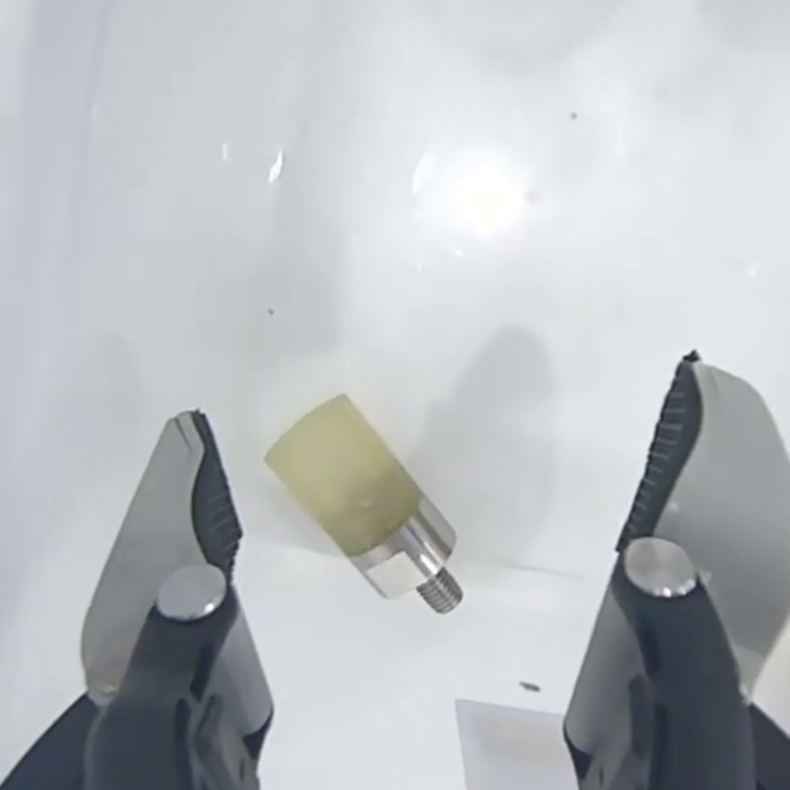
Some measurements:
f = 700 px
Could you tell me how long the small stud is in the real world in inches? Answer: 3 inches
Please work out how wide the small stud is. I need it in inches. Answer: 1 inch
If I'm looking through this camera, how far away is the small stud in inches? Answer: 7 inches
